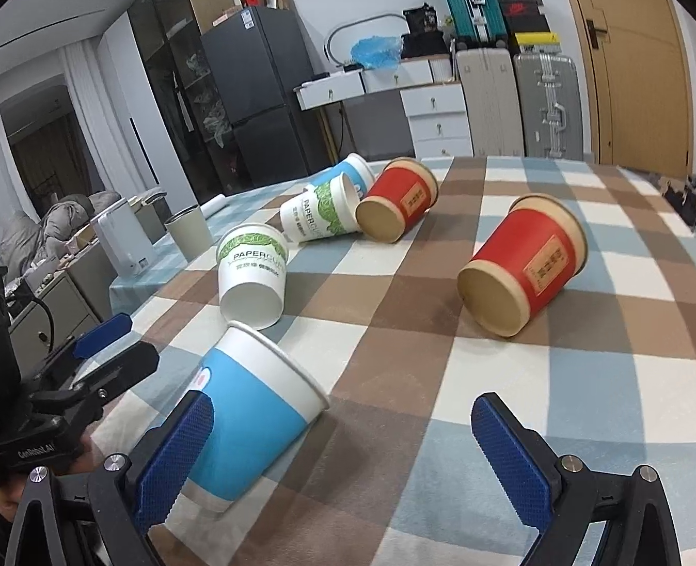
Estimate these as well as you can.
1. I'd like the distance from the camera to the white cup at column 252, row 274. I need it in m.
0.240 m
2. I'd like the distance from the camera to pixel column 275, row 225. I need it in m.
0.464 m
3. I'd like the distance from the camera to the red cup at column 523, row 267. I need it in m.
0.165 m
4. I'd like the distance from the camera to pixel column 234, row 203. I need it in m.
1.034 m
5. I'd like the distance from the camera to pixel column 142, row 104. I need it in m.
2.006 m
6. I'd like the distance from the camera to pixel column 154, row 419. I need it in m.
0.201 m
